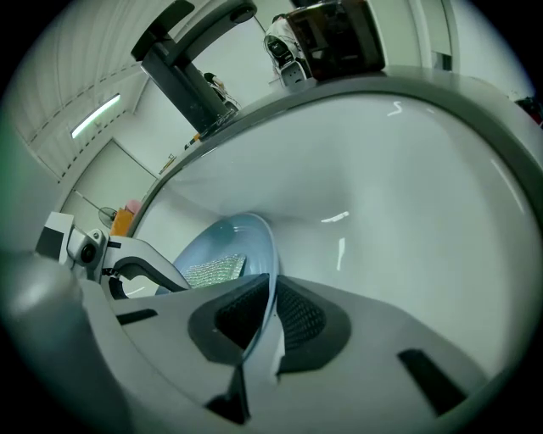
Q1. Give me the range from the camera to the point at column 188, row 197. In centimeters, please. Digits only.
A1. 23.8

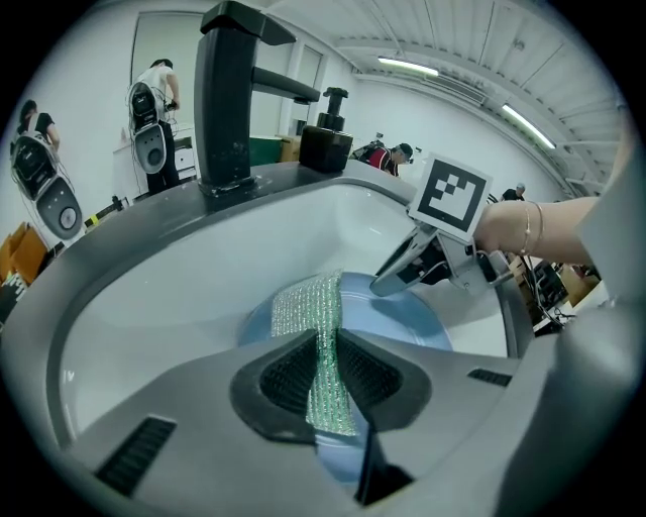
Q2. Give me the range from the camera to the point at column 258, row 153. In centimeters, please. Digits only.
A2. 192.5

